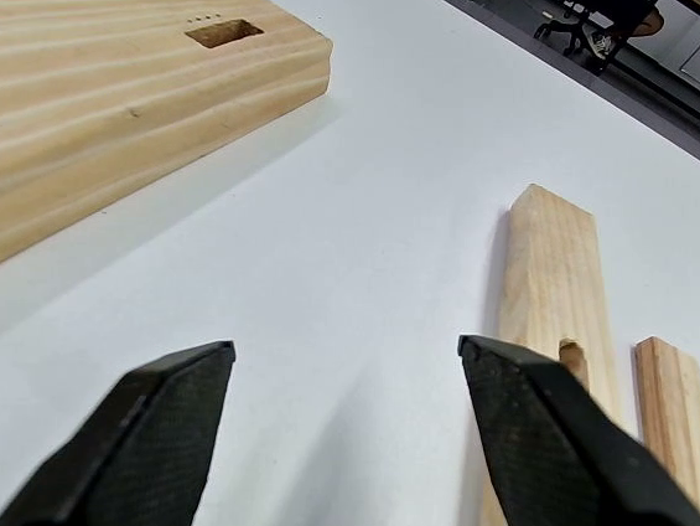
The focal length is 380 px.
What's the 3D distance the spot at (548, 262) to the spot at (153, 237) in m? No need to be exact. Answer: 0.18 m
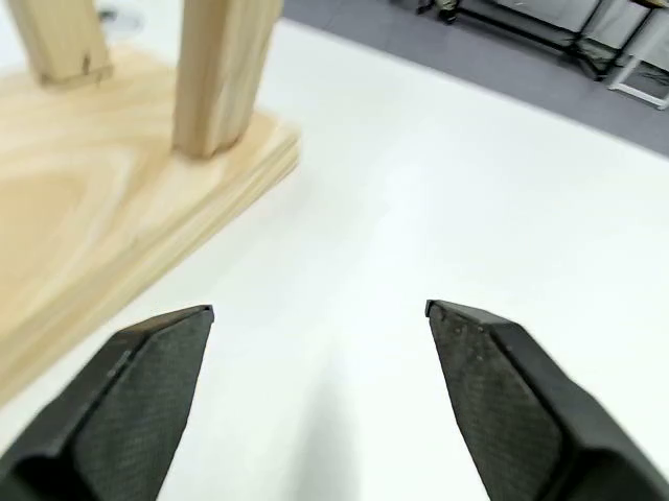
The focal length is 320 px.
What's the 3D distance the spot at (176, 424) to the spot at (115, 217) in m? No need to be exact. Answer: 0.11 m
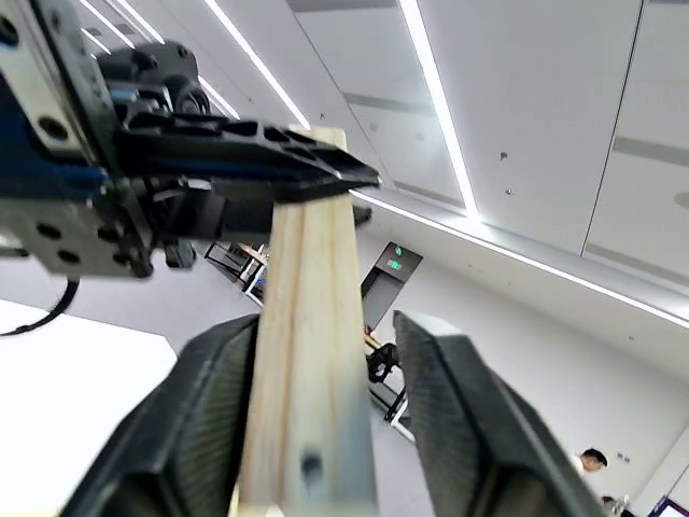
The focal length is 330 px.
What's the 3D distance the spot at (311, 409) to the spot at (252, 331) in m? No need to be exact. Answer: 0.03 m
